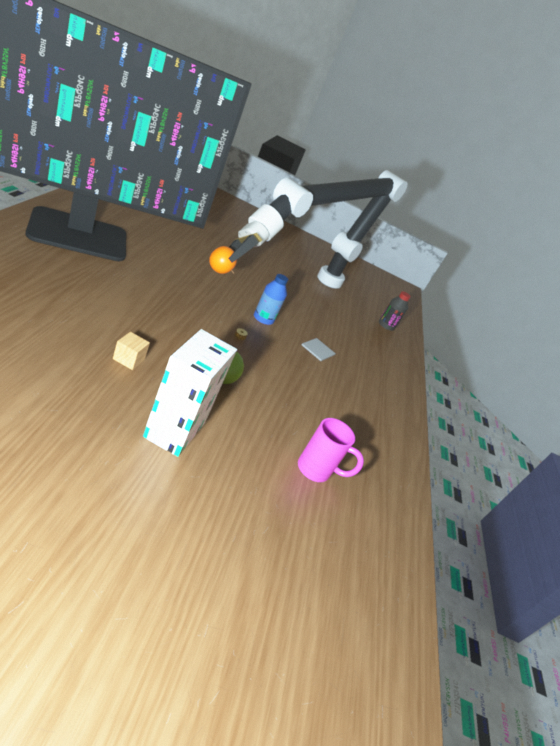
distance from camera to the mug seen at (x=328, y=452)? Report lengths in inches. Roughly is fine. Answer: It's roughly 34 inches from the lens.
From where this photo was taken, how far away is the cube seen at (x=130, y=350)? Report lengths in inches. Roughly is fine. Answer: I'd estimate 36 inches.
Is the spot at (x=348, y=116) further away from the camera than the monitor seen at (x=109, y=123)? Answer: yes
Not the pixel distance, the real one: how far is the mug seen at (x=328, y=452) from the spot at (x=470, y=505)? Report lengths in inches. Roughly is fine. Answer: Estimated: 76 inches.
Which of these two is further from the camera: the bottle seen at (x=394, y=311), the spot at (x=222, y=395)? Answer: The bottle seen at (x=394, y=311) sits farther back.
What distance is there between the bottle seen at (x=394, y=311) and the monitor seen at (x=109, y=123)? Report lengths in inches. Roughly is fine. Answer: Somewhere around 34 inches.
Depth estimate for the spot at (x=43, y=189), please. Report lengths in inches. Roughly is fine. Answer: Around 128 inches.
